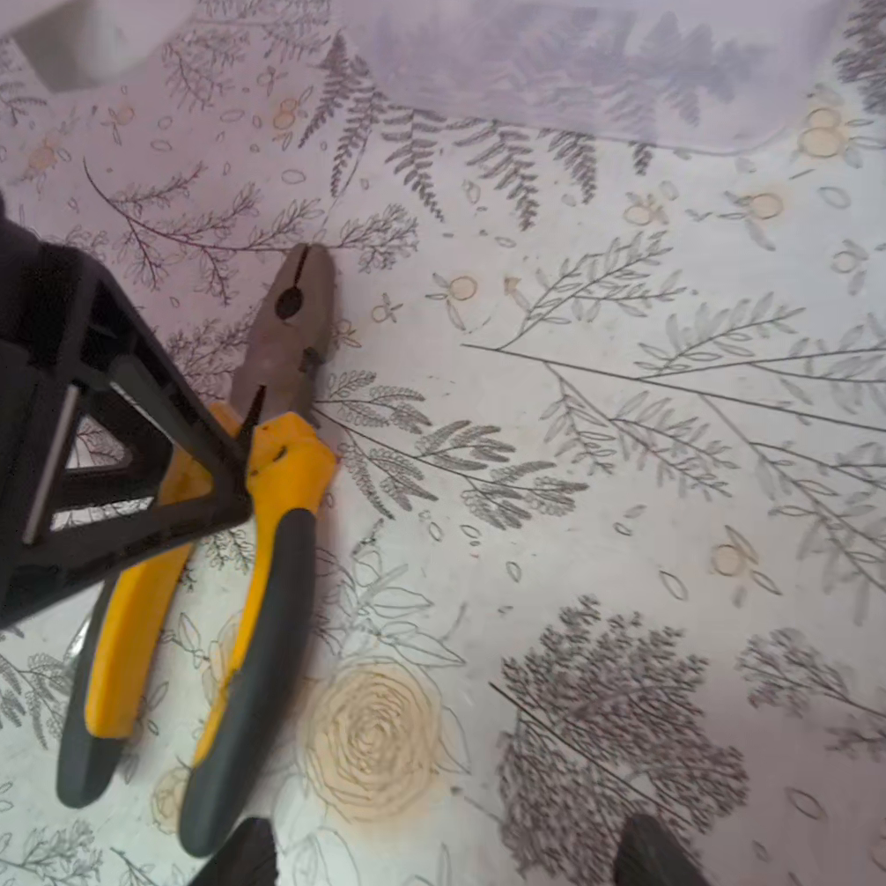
<question>The yellow-handled pliers @ 294,466 would fall on which page of a book spread, right or left, if the image is printed as-is?</question>
<answer>Left</answer>
<question>If you covered the right half of this photo with your hand, would most of the yellow-handled pliers @ 294,466 still be visible?</question>
<answer>Yes</answer>
